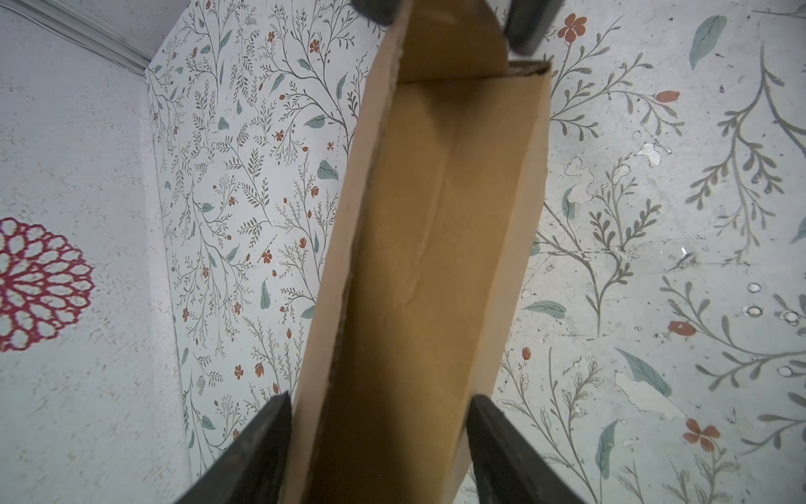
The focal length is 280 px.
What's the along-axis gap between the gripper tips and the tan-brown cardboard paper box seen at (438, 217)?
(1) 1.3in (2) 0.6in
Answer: 2
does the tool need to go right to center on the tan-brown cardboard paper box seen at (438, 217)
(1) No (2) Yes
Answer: 2
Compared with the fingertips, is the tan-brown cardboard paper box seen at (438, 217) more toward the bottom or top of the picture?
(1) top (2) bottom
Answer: 1
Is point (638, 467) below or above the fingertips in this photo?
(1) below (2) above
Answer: 1
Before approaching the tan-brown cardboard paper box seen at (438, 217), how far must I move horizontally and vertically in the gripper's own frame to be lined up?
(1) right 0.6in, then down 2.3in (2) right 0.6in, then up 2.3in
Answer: 2
